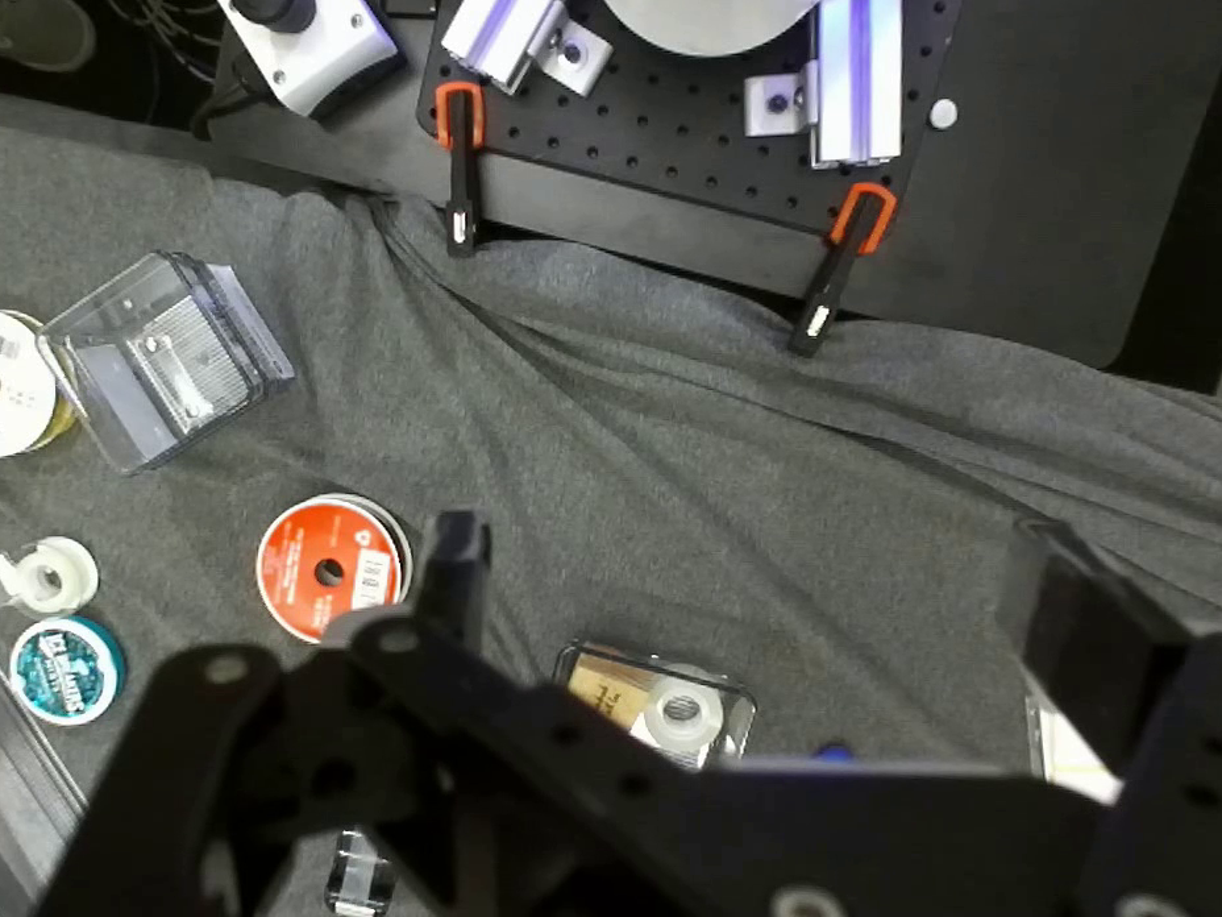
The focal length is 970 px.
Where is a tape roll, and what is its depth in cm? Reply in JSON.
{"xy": [682, 710], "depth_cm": 65.6}
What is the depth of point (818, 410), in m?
0.623
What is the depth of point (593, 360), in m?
0.633
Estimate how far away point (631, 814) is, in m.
0.081
